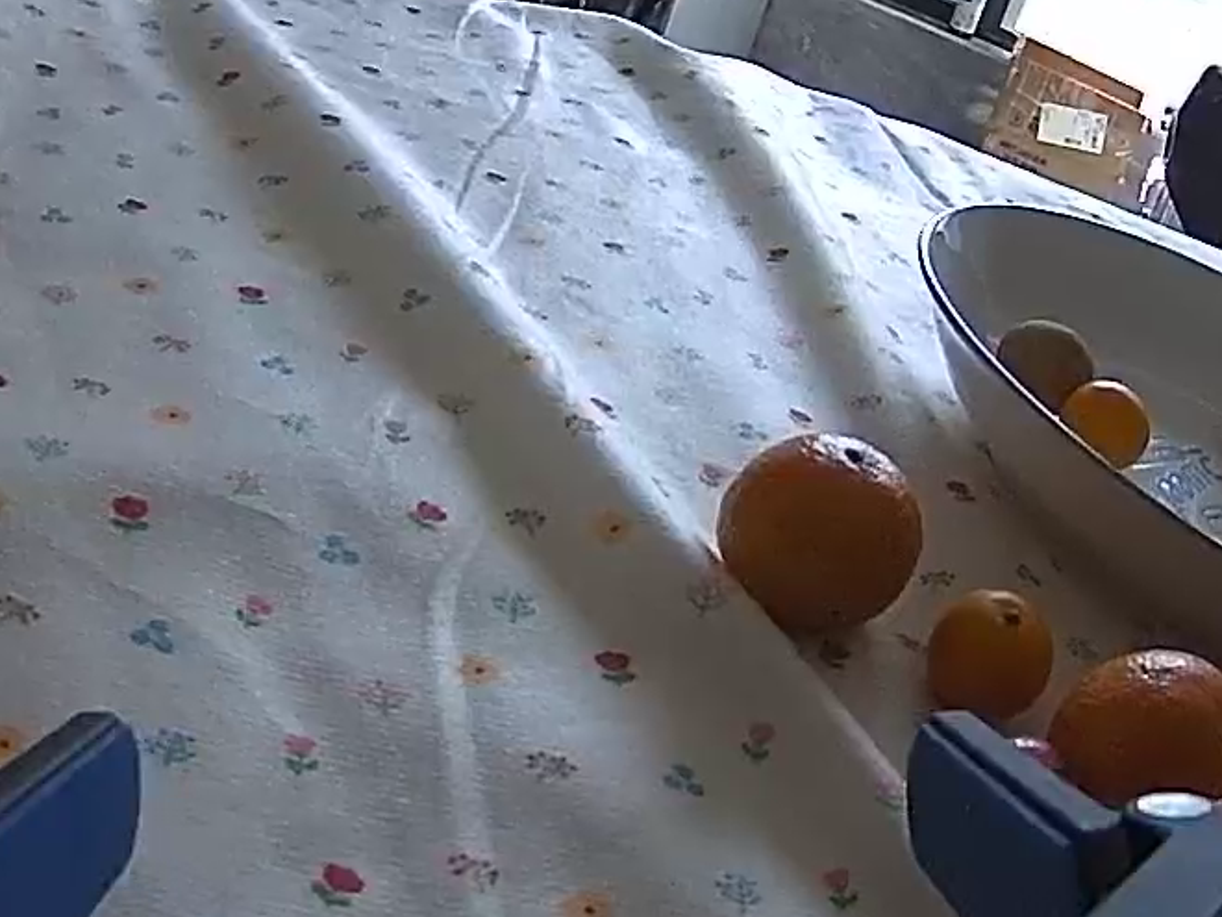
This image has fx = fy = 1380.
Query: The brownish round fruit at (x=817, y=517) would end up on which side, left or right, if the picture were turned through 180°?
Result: left
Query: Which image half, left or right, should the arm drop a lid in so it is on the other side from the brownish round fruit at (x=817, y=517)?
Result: left
